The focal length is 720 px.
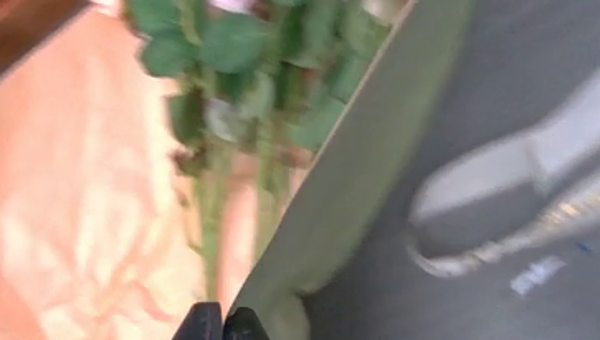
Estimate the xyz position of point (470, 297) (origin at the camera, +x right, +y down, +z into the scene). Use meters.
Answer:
(0.095, 0.073, 0.407)

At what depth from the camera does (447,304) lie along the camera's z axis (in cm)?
41.1

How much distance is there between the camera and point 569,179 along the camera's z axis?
0.40m

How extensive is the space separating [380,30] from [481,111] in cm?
8.3

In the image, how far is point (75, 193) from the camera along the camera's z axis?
0.47 meters

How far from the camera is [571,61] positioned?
0.41 m

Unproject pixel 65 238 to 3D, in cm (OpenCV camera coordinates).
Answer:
(-15.8, 4.6, 46.5)

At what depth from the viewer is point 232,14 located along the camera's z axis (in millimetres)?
384

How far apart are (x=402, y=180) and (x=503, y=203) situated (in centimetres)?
5.9

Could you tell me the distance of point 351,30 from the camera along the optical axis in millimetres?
385

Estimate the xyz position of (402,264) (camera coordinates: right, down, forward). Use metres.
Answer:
(0.059, 0.056, 0.425)

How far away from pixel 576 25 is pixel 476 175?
9.5 centimetres

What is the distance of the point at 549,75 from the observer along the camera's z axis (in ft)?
1.34

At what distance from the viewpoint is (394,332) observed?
1.378 feet

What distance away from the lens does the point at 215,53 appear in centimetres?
38.3

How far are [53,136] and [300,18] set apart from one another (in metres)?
0.19
